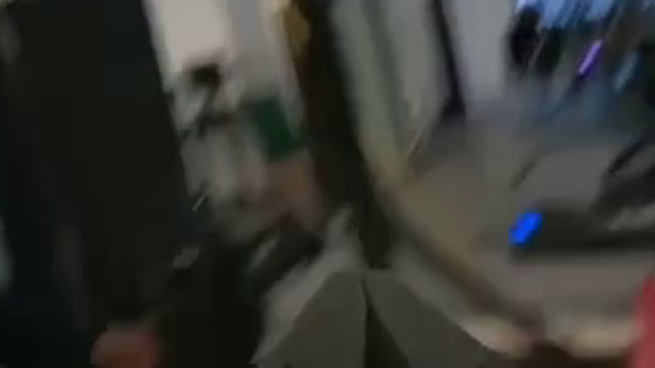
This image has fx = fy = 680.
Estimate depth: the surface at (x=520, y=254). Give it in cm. around 114 centimeters
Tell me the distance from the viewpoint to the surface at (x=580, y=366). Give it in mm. around 801 millimeters
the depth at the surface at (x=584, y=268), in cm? around 107 centimeters
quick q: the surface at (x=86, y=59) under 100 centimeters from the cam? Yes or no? no
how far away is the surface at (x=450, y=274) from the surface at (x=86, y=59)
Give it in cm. around 177 centimeters
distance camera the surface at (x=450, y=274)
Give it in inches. around 32 inches
